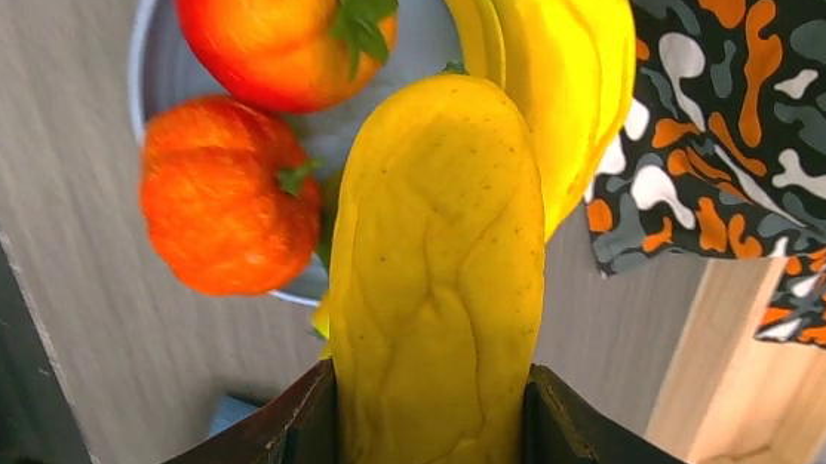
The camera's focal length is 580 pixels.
Input: If pixel rows were numbered from the bottom of the photo upward, which of the red round fruit located at column 276, row 21 or the wrinkled yellow oblong fruit located at column 433, row 286 would sit on a lower-numbered row?
Output: The wrinkled yellow oblong fruit.
Input: A laser rangefinder at the camera fires one pulse that strikes both the wrinkled yellow oblong fruit located at column 433, row 286 and the orange ribbed fruit located at column 226, row 190. Does the reflection off the wrinkled yellow oblong fruit located at column 433, row 286 come back earlier?
Output: Yes.
Input: From the camera's view, the space between the wrinkled yellow oblong fruit located at column 433, row 286 and the red round fruit located at column 276, row 21 lies on which side of the wrinkled yellow oblong fruit located at column 433, row 286, left or right?
Output: Left.
Input: Someone behind the camera is looking at the wrinkled yellow oblong fruit located at column 433, row 286. Which way should they turn their head to see the orange ribbed fruit located at column 226, row 190, right or left?
Output: Left.
Input: Which direction, right or left, would you tug the orange ribbed fruit located at column 226, row 190 to get it nearer the middle of the image?
Output: Right.
Input: With 12 o'clock as straight ahead, which is closer to the direction of the red round fruit located at column 276, row 21 for a viewer at the camera looking where it looks: 9 o'clock or 3 o'clock?
Output: 9 o'clock.
